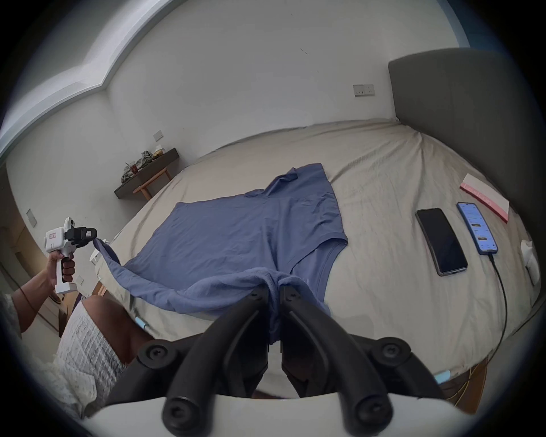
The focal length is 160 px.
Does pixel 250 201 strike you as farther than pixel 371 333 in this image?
Yes

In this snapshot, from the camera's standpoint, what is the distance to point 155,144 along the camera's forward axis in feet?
5.160

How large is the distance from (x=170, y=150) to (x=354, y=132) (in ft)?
5.999

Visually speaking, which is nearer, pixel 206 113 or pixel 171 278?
pixel 171 278

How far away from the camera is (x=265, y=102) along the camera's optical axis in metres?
1.124

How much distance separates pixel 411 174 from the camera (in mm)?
357

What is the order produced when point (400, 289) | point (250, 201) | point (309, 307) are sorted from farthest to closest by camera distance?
point (250, 201) → point (400, 289) → point (309, 307)

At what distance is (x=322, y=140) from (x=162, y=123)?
177.0 centimetres

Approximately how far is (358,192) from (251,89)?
4.207 ft

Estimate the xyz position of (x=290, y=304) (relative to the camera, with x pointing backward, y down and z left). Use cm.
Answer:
(-8.0, 4.7, -1.0)

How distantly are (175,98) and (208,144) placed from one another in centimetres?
66.1

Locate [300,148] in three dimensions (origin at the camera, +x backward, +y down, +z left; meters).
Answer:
(-0.747, -0.345, -0.141)

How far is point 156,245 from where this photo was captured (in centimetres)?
47.8

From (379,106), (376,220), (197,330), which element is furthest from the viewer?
(379,106)

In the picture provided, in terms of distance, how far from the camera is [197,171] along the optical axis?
1.079 m

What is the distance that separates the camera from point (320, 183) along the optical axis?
1.468 feet

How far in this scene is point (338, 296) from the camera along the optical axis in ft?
0.702

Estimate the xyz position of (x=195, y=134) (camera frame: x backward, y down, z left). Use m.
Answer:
(-1.431, -0.883, 0.802)

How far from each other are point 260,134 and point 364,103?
935mm

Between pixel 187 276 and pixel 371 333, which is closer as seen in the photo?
pixel 371 333

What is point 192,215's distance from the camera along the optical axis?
1.815ft

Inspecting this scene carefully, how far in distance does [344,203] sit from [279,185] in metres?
0.218

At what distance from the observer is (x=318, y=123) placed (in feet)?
3.795
